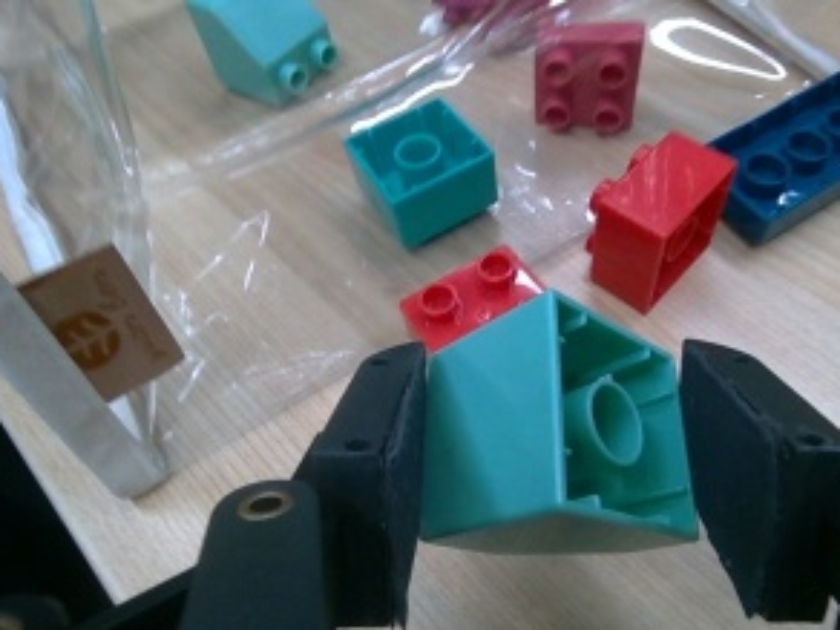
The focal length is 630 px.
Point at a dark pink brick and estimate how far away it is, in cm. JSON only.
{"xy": [591, 76], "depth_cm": 18.5}
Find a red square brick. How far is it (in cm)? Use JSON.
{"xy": [663, 217], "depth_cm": 14.3}
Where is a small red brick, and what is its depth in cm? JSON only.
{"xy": [467, 294], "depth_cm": 15.0}
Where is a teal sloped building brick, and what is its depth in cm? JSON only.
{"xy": [553, 432], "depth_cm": 6.9}
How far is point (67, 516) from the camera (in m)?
0.15
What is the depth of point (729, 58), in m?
0.22
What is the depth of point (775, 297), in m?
0.17
